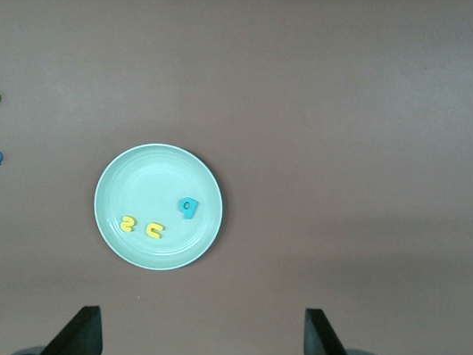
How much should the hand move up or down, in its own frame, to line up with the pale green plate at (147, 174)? up 41 millimeters
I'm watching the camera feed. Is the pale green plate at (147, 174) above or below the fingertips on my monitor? above
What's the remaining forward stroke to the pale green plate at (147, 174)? ~388 millimeters
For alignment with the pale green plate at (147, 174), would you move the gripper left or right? left
